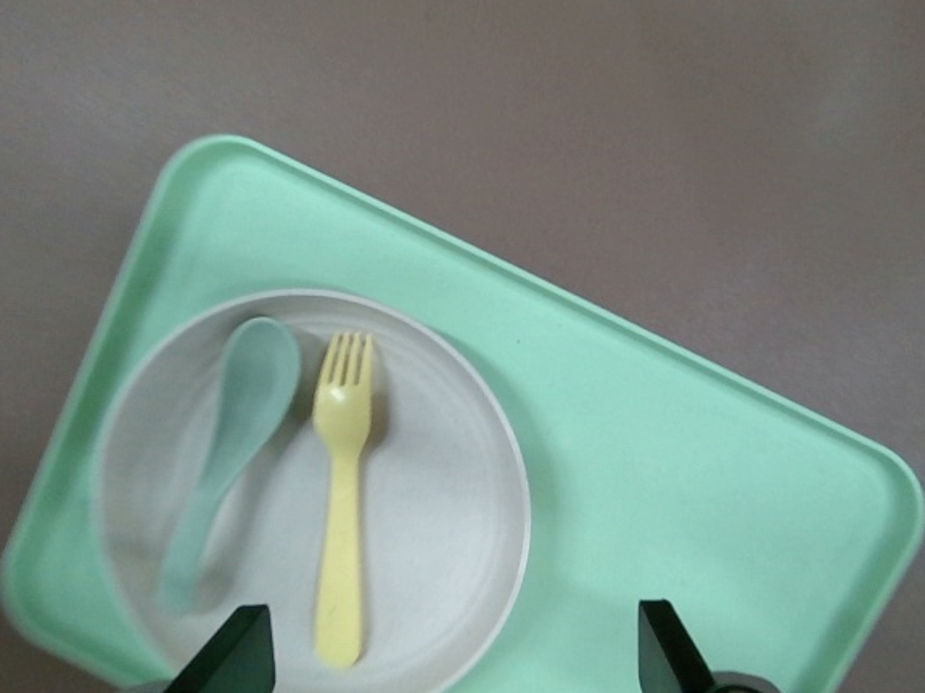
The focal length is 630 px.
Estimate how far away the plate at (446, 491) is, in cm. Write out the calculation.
Actual span ≈ 19.7 cm
Edges: (114, 403), (511, 605)
Span in pixels = √((511 - 114)² + (605 - 403)²) = 445 px
Distance = focal length × actual span / span in pixels = 630 × 19.7 / 445 = 27.9 cm
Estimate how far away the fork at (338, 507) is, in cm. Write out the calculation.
Actual span ≈ 16.0 cm
Edges: (334, 666), (344, 333)
Span in pixels = √((344 - 334)² + (666 - 333)²) = 333 px
Distance = focal length × actual span / span in pixels = 630 × 16.0 / 333 = 30.3 cm
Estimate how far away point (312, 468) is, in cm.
29.6
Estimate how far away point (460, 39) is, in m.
0.283
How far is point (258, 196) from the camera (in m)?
0.292
